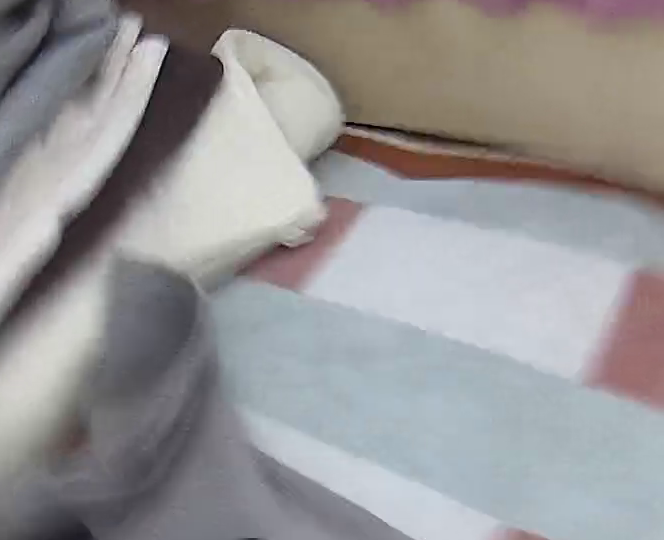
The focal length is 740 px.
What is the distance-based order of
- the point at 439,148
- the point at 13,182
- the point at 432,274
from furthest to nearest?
the point at 439,148 → the point at 432,274 → the point at 13,182

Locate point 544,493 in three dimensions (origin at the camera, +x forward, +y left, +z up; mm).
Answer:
(235, -73, -70)

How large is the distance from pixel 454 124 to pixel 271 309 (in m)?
0.14

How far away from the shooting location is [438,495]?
0.801 feet

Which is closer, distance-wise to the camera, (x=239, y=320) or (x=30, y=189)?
(x=30, y=189)

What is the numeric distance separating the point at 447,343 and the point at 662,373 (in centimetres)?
8.6

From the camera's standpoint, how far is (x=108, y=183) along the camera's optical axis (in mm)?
313

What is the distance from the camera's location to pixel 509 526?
230 millimetres

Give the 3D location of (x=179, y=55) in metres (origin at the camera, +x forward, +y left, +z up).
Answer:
(0.346, 0.068, 0.104)

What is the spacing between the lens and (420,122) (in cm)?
38.9

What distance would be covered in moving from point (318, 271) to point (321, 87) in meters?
0.11

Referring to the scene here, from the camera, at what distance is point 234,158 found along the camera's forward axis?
354 millimetres

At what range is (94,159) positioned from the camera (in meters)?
0.28

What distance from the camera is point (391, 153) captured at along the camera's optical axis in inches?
15.51

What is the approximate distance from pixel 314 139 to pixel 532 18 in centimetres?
13.6

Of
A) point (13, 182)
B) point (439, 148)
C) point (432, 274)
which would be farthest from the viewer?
point (439, 148)

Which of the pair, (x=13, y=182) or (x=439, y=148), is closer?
(x=13, y=182)

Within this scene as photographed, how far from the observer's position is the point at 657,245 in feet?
0.98

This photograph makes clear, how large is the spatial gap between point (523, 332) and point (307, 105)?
17.5 cm

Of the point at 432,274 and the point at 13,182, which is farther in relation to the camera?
the point at 432,274

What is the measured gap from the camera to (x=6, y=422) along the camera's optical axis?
0.844 feet

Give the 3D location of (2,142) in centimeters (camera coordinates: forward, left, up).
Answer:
(26.2, 12.1, 5.1)

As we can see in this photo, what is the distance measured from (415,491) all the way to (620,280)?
0.12 m
